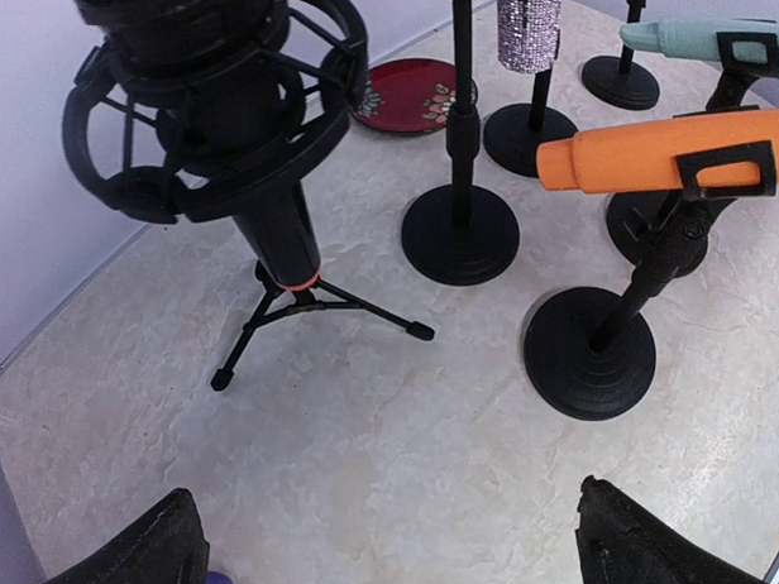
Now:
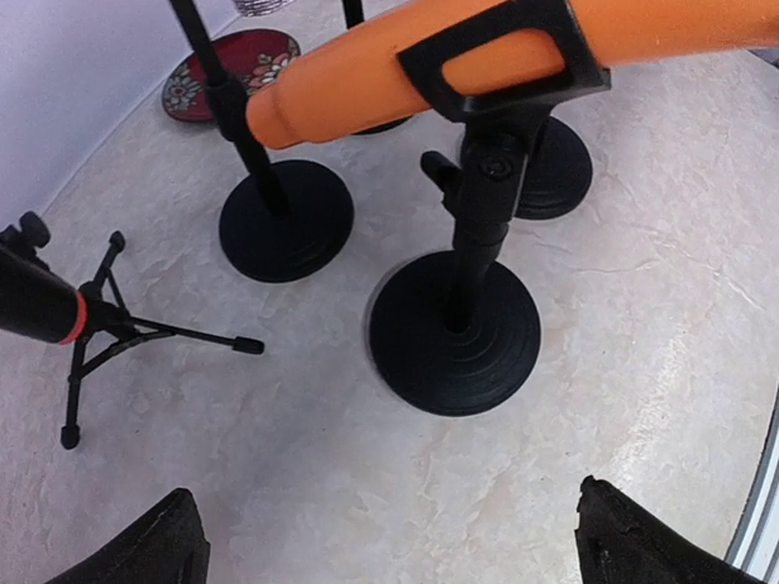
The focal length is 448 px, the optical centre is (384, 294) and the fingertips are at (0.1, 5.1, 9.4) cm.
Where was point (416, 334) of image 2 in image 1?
[564, 347]
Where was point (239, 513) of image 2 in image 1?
[383, 473]
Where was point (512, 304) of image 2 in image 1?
[640, 338]
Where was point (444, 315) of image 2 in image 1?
[590, 336]
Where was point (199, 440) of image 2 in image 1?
[358, 403]
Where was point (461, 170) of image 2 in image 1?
[654, 227]
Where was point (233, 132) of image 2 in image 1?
[460, 153]
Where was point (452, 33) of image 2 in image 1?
[712, 153]
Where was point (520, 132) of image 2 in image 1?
[709, 210]
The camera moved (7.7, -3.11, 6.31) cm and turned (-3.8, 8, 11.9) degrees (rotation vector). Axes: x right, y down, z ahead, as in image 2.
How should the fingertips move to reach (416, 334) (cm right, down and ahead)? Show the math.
In image 1: (564, 347)
Lens distortion: too large to triangulate
Depth by eye ≈ 28.6 cm
Right of the camera = (x - centre x) × depth / focal length = (416 - 384) × 28.6 / 448 = 2.0 cm
Down from the camera = (y - centre y) × depth / focal length = (334 - 294) × 28.6 / 448 = 2.6 cm
Offset = (right, down, depth) - fingertips = (2.0, 2.6, 28.6) - (0.1, 5.1, 9.4) = (1.9, -2.5, 19.2) cm
If I closed now, would that point be between the fingertips? no
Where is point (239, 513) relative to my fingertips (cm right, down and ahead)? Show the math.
In image 1: (383, 473)
Lens distortion: too large to triangulate
Depth by eye ≈ 26.3 cm
Right of the camera ≈ -9.6 cm
Down from the camera ≈ 14.6 cm
Offset = (right, down, depth) - fingertips = (-9.6, 14.6, 26.3) - (0.1, 5.1, 9.4) = (-9.7, 9.5, 16.9) cm
If I closed now, would that point be between the fingertips? no
